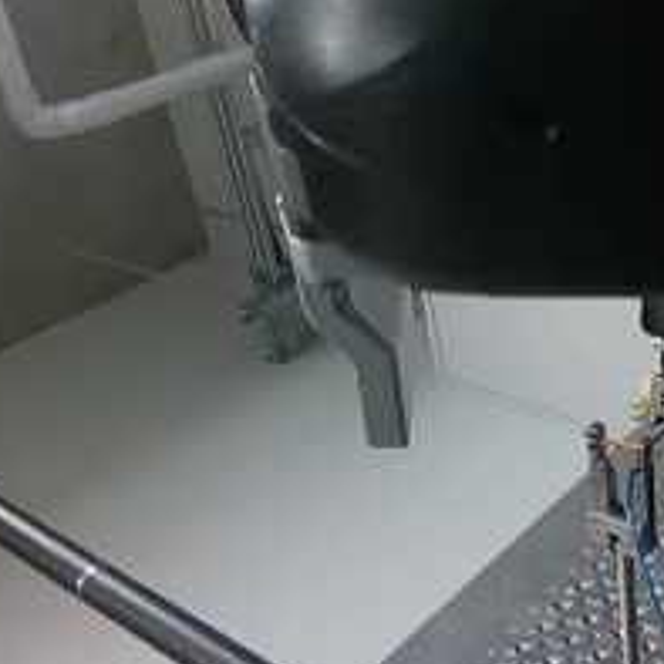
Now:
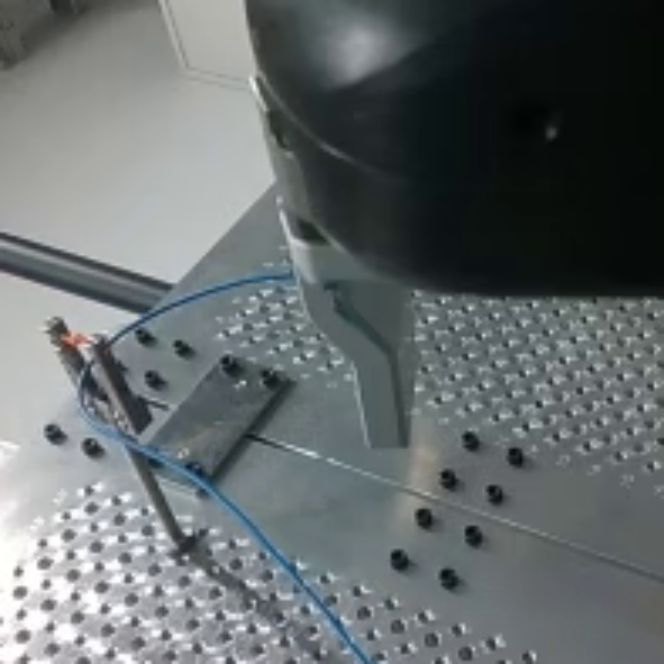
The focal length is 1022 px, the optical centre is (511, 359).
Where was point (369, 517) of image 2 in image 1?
out of view
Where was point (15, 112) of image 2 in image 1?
[276, 407]
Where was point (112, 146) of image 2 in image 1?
[357, 448]
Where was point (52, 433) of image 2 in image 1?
out of view
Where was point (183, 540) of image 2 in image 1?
out of view
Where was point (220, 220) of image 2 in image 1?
[447, 538]
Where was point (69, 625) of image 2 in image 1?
out of view
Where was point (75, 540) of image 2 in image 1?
out of view
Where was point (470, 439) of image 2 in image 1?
out of view
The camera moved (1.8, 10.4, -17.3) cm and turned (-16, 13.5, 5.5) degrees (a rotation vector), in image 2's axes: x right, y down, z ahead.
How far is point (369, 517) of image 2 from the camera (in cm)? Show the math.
In image 1: out of view, so can't triangulate
Depth by eye ≈ 58.5 cm
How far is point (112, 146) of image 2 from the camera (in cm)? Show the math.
In image 1: (357, 448)
Lens distortion: small
Corrected for the turn = (357, 448) rotated by (16, -13.5, -5.5) degrees = (87, 183)
Parallax in y = 183 - 146 = 37 px
Pixels from centre = 183 - 359 = -176 px
Depth = (focal length · move down - pixels from centre · move ahead) / parallax = (1022 · 10.4 - (-176) · (-17.3)) / 37 = (10628.8 - 3044.8) / 37 = 7584 / 37 = 205.0 cm
